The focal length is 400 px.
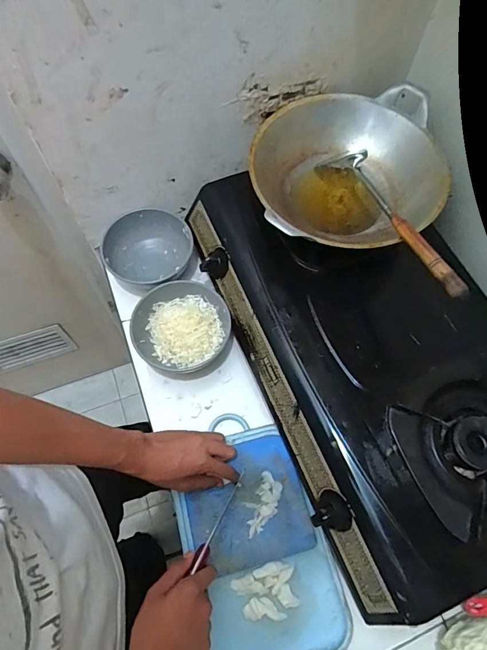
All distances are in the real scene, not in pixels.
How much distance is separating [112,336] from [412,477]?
102.3cm

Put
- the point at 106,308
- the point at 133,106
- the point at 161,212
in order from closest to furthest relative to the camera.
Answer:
the point at 133,106
the point at 161,212
the point at 106,308

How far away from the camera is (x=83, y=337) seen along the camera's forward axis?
123.7cm

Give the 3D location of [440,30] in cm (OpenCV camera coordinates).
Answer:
(74.5, -111.6, 150.2)

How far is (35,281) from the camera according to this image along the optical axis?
0.958m

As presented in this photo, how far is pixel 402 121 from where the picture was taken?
634 millimetres

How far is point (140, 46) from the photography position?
49.6 cm

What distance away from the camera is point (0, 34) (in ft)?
1.427

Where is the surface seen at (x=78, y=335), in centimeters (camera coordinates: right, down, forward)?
(-50.5, 3.2, 121.5)

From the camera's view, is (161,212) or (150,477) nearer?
(150,477)

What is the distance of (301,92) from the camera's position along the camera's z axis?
0.642m

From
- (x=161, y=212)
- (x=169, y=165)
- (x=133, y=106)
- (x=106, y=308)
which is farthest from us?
(x=106, y=308)

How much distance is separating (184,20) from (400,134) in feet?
1.206

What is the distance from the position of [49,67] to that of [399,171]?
52.5 centimetres

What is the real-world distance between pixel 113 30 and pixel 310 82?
1.022 ft

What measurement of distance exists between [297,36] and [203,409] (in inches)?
22.56

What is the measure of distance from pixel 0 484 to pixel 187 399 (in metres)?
0.295

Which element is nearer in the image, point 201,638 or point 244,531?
point 201,638

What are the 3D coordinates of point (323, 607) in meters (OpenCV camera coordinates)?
(0.110, 0.390, 0.548)

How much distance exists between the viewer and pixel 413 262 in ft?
2.083

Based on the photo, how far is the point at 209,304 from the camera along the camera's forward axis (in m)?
0.691

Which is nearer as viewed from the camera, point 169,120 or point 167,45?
point 167,45

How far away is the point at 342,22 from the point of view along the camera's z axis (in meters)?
0.563
